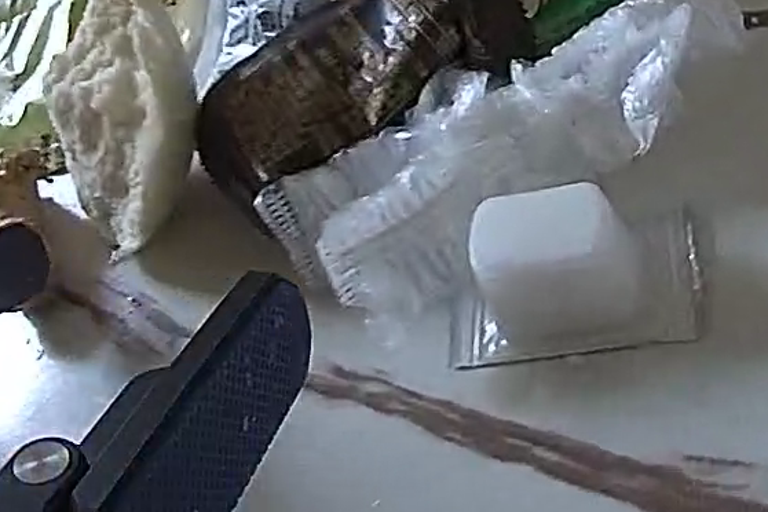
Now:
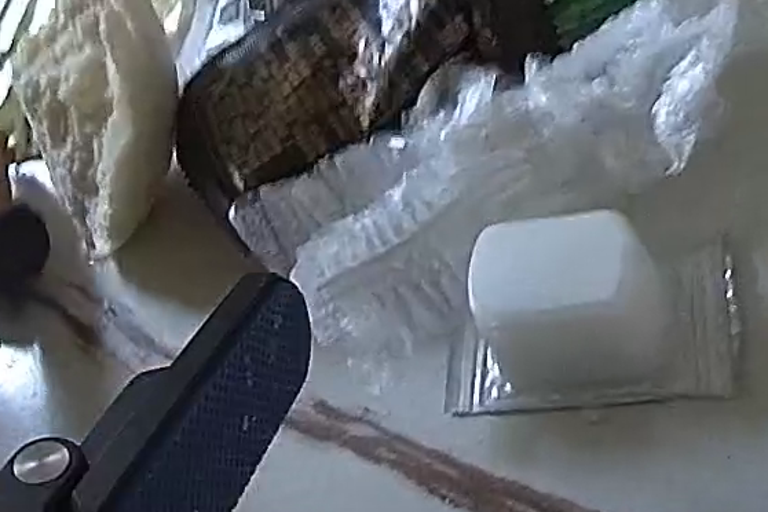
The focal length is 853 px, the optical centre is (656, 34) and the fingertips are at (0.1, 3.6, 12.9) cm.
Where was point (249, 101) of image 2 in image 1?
[268, 105]
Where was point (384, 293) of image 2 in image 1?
[396, 260]
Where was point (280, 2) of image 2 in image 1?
[289, 21]
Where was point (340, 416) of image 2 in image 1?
[355, 377]
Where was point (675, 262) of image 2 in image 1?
[645, 229]
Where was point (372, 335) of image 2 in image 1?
[387, 296]
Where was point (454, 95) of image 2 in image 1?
[451, 94]
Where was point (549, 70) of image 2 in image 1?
[532, 72]
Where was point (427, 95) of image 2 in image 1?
[427, 95]
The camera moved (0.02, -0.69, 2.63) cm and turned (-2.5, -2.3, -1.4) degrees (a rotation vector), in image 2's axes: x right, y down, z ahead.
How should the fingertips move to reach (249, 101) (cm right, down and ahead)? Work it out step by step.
Match in image 1: (268, 105)
Lens distortion: significant, but it mostly cancels in the depth
Without the rotation = (268, 105) rotated by (2.5, 2.3, 1.4) degrees = (308, 58)
Shift in x = 308 − 249 = 59 px
Pixels from centre = 308 − 656 = -348 px
Depth = (focal length × move right − pixels from centre × move ahead) / shift = (853 × 0.02 − (-348) × 2.63) / 59 = (17.06 − (-915.24)) / 59 = 932.3 / 59 = 15.8 cm
Right of the camera ≈ -8.2 cm
Down from the camera ≈ 1.3 cm
Offset = (right, down, depth) − fingertips = (-8.2, 1.3, 15.8) − (0.1, 3.6, 12.9) = (-8.3, -2.3, 2.9) cm
Between the fingers? no
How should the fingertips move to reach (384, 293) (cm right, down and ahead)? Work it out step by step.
Match in image 1: (396, 260)
Lens distortion: significant, but it mostly cancels in the depth
Without the rotation = (396, 260) rotated by (2.5, 2.3, 1.4) degrees = (431, 212)
Shift in y = 212 − 293 = -81 px
Pixels from centre = 212 − 34 = 178 px
Depth = (focal length × move down − pixels from centre × move ahead) / shift = (853 × (-0.69) − 178 × 2.63) / (-81) = (-588.57 − 468.14) / (-81) = -1056.71 / (-81) = 13.0 cm
Right of the camera ≈ -4.5 cm
Down from the camera ≈ 4.3 cm
Offset = (right, down, depth) − fingertips = (-4.5, 4.3, 13.0) − (0.1, 3.6, 12.9) = (-4.6, 0.7, 0.1) cm
Between the fingers? maybe
